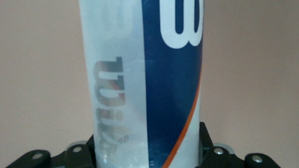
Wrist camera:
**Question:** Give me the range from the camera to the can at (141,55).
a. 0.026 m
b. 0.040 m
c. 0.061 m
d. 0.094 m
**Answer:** d.

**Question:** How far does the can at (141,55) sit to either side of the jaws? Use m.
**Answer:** 0.001 m to the left

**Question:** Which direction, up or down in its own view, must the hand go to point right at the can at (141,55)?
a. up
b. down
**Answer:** a.

